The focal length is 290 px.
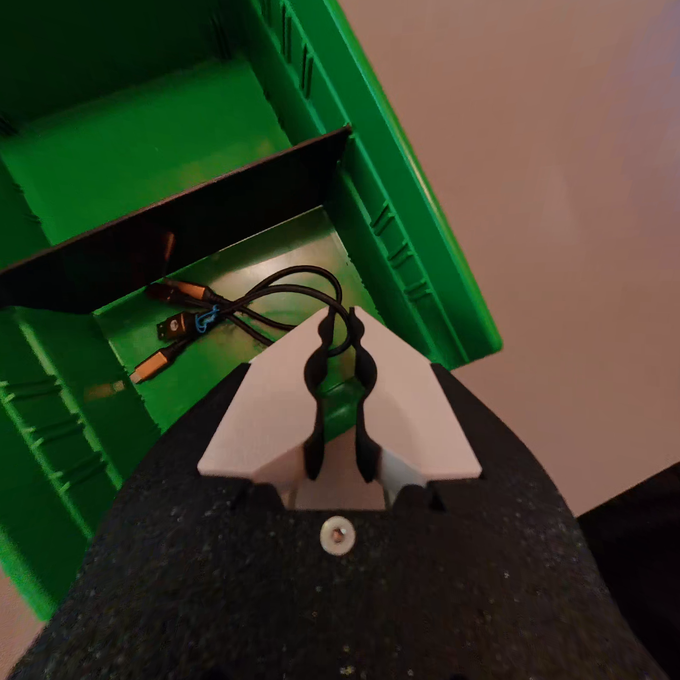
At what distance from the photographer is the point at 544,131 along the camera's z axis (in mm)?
259

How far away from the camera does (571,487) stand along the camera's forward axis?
0.834 ft

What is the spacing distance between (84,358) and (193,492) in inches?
6.60

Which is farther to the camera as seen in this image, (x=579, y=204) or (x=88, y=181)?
(x=579, y=204)

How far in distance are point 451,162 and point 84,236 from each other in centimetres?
26.3

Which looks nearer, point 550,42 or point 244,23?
point 244,23

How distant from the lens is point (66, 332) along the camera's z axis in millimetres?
169

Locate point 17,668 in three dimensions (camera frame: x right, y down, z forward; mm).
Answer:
(-46, 47, 41)

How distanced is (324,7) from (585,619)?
21.3 centimetres

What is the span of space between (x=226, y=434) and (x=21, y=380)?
135 mm

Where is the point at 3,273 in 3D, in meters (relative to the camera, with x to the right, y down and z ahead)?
(-0.144, -0.028, 0.122)

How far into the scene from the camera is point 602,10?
0.271m

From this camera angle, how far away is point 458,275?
0.135 meters

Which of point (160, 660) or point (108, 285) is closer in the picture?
point (160, 660)

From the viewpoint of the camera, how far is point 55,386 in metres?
0.148

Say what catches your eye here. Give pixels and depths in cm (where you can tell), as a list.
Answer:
- green bin [412,235]: 15.2 cm
- black cables [294,290]

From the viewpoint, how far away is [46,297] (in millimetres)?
153

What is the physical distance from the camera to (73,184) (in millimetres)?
198
